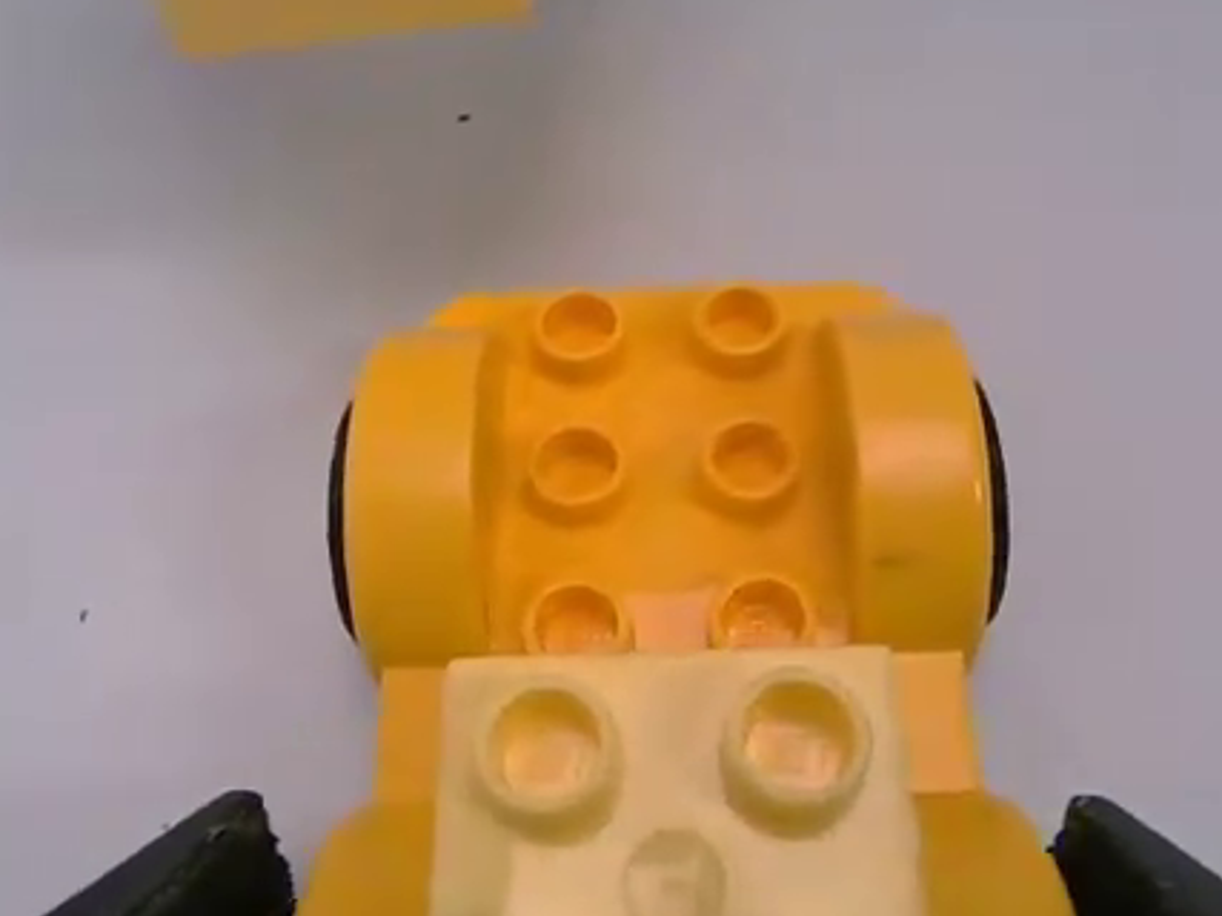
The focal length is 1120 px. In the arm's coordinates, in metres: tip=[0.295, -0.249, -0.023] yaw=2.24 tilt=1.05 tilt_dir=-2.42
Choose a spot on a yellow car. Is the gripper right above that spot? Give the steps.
Yellow car: pixel (662, 442)
Going straight down, the gripper lands at: (659, 857)
Gap right in the picture ≈ 0.002 m
Gap up in the picture ≈ 0.034 m
Picture right, in the arm's axes = (cos(yaw), sin(yaw)) = (cos(2.24), sin(2.24)) = (-0.620, 0.784)
Picture up, in the arm's axes = (-sin(yaw), cos(yaw)) = (-0.784, -0.620)
Move = gap right × picture right + gap up × picture up = 0.002 × (-0.620, 0.784) + 0.034 × (-0.784, -0.620) = (-0.028, -0.020) m
New position = tip + move = (0.295, -0.249) + (-0.028, -0.020) = (0.267, -0.269) m
Distance to move = √((-0.028)² + (-0.020)²) = 0.034 m
Lined up (within 0.02 m)? 0.034 ≥ 0.02, so no
